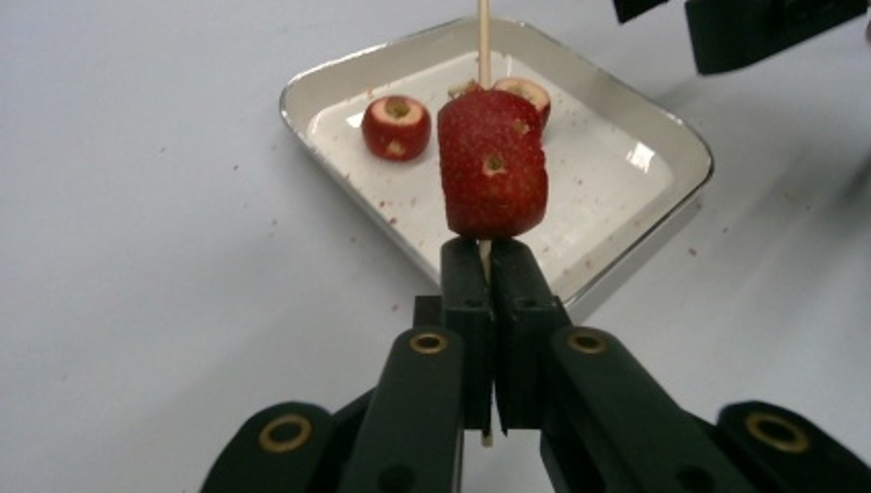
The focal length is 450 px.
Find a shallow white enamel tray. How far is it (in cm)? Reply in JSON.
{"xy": [629, 165], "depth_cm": 21.0}
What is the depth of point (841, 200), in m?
0.217
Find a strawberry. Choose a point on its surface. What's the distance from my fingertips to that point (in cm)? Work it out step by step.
Where the fingertips would meet: at (473, 276), depth ~ 11.4 cm
Strawberry: at (491, 153), depth ~ 8.0 cm
Ahead = object depth - fingertip depth = 8.0 - 11.4 = -3.4 cm
Right of the fingertips ~ 0.0 cm
Down from the fingertips ~ -2.4 cm
Distance = sqrt(ahead**2 + right**2 + down**2) = sqrt((-3.4)**2 + 0.0**2 + (-2.4)**2) = 4.2 cm
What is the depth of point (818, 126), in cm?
25.4
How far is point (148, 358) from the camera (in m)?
0.135
